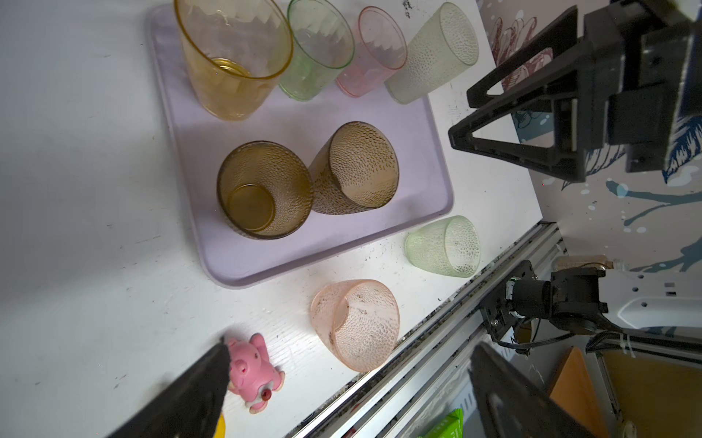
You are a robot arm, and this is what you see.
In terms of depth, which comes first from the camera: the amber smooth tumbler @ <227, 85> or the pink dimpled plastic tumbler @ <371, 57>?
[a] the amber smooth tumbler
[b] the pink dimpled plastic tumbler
a
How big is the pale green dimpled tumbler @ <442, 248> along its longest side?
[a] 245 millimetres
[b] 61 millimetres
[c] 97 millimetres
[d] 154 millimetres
c
